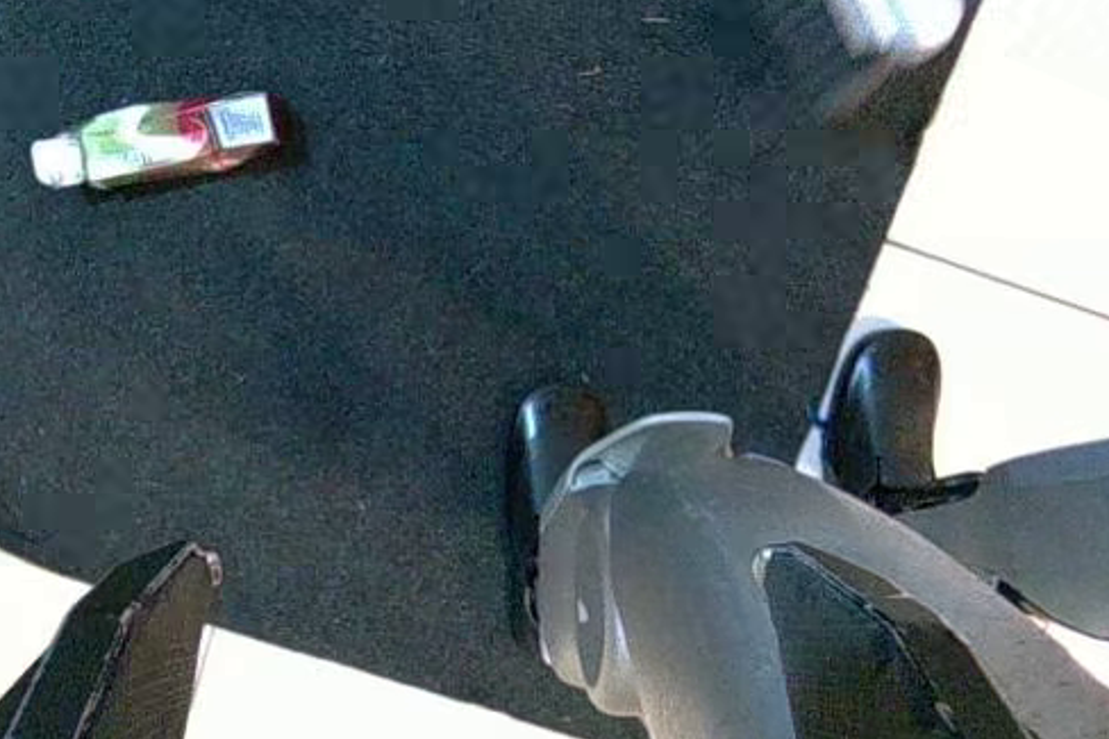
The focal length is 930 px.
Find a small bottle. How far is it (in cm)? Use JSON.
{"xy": [137, 144], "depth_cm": 58.5}
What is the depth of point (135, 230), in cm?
61.4
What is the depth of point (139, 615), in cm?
8.7
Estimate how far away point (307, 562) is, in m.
0.650
